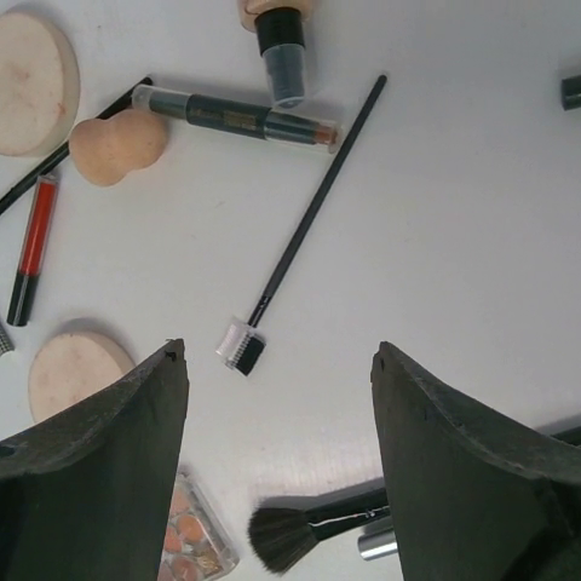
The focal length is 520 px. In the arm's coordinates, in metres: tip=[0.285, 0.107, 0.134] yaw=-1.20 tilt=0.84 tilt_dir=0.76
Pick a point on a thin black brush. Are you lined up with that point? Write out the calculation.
Thin black brush: at (243, 345)
Where the gripper would land if lowered straight down: (377, 293)
Gap right in the picture: about -0.075 m
Gap up in the picture: about -0.034 m
Picture right, in the arm's axes = (cos(yaw), sin(yaw)) = (cos(-1.20), sin(-1.20)) = (0.362, -0.932)
Picture up, in the arm's axes = (-sin(yaw), cos(yaw)) = (0.932, 0.362)
Move = gap right * picture right + gap up * picture up = -0.075 * (0.362, -0.932) + (-0.034) * (0.932, 0.362) = (-0.059, 0.058) m
Target = tip + move = (0.285, 0.107) + (-0.059, 0.058) = (0.226, 0.165) m
Distance to move = sqrt((-0.059)^2 + 0.058^2) = 0.083 m
Lined up (within 0.02 m)? 0.083 >= 0.02, so no
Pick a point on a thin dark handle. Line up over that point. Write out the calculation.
Thin dark handle: at (381, 79)
Where the gripper would land if lowered straight down: (377, 293)
Gap right in the picture: about -0.001 m
Gap up in the picture: about 0.105 m
Picture right, in the arm's axes = (cos(yaw), sin(yaw)) = (cos(-1.20), sin(-1.20)) = (0.362, -0.932)
Picture up, in the arm's axes = (-sin(yaw), cos(yaw)) = (0.932, 0.362)
Move = gap right * picture right + gap up * picture up = -0.001 * (0.362, -0.932) + 0.105 * (0.932, 0.362) = (0.097, 0.039) m
Target = tip + move = (0.285, 0.107) + (0.097, 0.039) = (0.382, 0.146) m
Distance to move = sqrt(0.097^2 + 0.039^2) = 0.105 m
Lined up to begin with (within 0.02 m)? 0.105 >= 0.02, so no
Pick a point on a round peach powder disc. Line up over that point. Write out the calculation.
Round peach powder disc: at (82, 362)
Where the gripper would land if lowered straight down: (377, 293)
Gap right in the picture: about -0.185 m
Gap up in the picture: about -0.054 m
Picture right, in the arm's axes = (cos(yaw), sin(yaw)) = (cos(-1.20), sin(-1.20)) = (0.362, -0.932)
Picture up, in the arm's axes = (-sin(yaw), cos(yaw)) = (0.932, 0.362)
Move = gap right * picture right + gap up * picture up = -0.185 * (0.362, -0.932) + (-0.054) * (0.932, 0.362) = (-0.117, 0.153) m
Target = tip + move = (0.285, 0.107) + (-0.117, 0.153) = (0.168, 0.260) m
Distance to move = sqrt((-0.117)^2 + 0.153^2) = 0.193 m
Lined up to begin with (within 0.02 m)? 0.193 >= 0.02, so no
